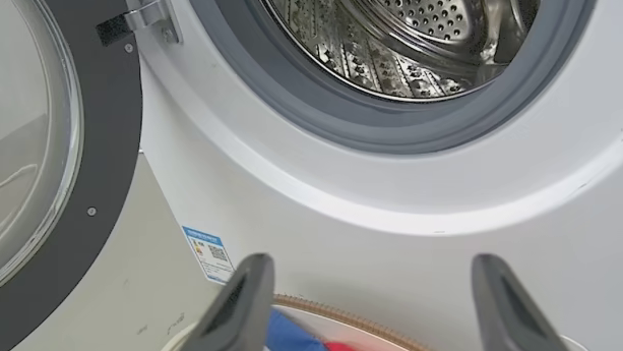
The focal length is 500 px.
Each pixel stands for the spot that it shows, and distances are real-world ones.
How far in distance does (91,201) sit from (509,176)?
37.6 centimetres

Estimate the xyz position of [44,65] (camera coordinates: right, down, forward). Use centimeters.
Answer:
(-21.6, -8.8, 44.3)

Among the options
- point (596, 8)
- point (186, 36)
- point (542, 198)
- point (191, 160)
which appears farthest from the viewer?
point (191, 160)

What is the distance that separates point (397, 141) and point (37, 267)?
335 mm

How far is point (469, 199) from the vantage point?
1.470ft

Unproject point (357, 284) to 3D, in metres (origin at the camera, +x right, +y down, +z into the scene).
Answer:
(0.053, 0.129, 0.585)

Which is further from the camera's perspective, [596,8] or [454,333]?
[454,333]

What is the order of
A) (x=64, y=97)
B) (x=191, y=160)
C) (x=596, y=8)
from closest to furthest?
(x=596, y=8), (x=64, y=97), (x=191, y=160)

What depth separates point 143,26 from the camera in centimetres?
53.3

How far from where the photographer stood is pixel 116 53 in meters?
0.481

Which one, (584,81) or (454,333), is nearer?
(584,81)

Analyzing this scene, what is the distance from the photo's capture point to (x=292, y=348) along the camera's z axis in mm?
552

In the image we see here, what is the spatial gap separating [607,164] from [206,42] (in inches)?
14.51

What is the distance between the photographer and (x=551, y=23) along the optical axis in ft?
1.083

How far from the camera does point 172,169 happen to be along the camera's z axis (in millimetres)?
634

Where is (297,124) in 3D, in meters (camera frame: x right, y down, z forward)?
(-0.014, -0.049, 0.508)

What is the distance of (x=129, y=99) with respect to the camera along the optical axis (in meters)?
0.497

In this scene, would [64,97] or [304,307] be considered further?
[304,307]

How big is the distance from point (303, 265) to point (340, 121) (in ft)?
0.694

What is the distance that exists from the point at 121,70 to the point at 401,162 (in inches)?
10.51

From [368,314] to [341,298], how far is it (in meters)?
0.039

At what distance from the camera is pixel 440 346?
1.909 feet

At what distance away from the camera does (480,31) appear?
73.4cm
